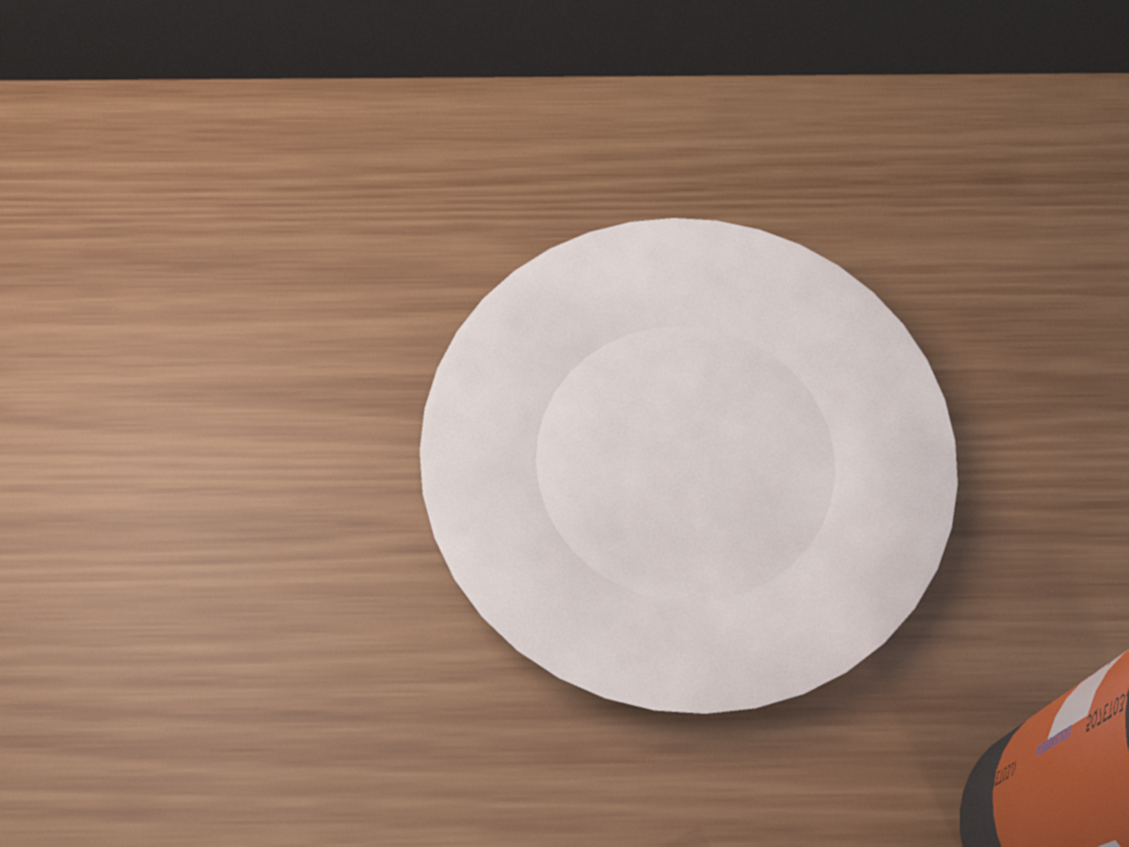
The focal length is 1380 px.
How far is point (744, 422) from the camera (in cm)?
52.5
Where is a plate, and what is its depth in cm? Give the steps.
Position in the image: (689, 465)
Opposite edges: (434, 381), (943, 550)
Apparent span = √((943 - 434)² + (550 - 381)²) = 536 px
Actual span ≈ 19.6 cm
Depth = focal length · actual span / apparent span = 1380 · 19.6 / 536 = 50.5 cm
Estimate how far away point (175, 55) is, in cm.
70.4
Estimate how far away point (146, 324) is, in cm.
54.5
